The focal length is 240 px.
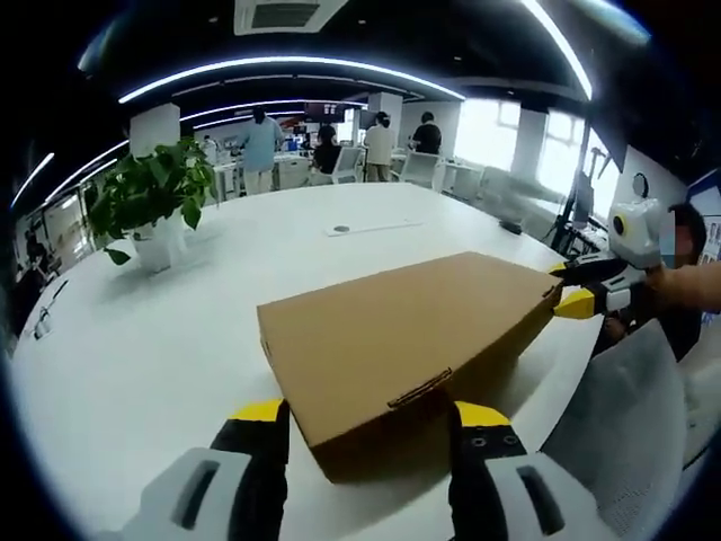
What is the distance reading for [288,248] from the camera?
0.493 metres

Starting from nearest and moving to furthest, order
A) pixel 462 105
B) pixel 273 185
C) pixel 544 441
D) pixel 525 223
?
pixel 544 441 < pixel 525 223 < pixel 273 185 < pixel 462 105

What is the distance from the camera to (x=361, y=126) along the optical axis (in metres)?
2.854

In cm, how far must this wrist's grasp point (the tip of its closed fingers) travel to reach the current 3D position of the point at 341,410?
3.1

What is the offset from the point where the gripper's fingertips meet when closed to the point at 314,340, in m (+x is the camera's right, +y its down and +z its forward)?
(-0.031, -0.023, 0.012)

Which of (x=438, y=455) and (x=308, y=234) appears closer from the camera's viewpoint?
(x=438, y=455)

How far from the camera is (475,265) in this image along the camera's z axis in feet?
0.801

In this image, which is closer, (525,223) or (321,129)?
(525,223)

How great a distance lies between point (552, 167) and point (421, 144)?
254.1 cm

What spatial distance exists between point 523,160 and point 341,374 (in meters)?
5.032

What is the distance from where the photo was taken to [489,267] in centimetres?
23.9

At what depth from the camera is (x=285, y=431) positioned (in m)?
0.090

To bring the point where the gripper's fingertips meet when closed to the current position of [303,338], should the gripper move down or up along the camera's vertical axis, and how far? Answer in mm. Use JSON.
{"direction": "up", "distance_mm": 24}

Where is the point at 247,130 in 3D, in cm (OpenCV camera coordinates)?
(-135.8, -178.9, 185.1)

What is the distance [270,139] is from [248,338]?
8.789 feet

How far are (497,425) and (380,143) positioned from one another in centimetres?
339.1

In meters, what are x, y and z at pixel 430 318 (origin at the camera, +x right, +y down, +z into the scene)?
(0.038, 0.016, 0.152)

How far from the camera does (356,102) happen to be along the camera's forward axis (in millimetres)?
4987

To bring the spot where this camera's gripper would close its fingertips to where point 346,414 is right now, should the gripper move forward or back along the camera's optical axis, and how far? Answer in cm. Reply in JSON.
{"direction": "back", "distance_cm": 3.1}

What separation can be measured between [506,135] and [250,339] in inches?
207.83

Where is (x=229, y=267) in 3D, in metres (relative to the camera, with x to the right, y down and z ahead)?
(-0.289, -0.055, 0.416)

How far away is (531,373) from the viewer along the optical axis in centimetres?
26.4

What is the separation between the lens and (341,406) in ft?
0.319

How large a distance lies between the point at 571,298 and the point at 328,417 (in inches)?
9.52

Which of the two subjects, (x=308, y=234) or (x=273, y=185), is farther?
(x=273, y=185)

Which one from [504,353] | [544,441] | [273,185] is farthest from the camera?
[273,185]

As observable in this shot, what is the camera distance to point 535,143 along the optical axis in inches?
116.07
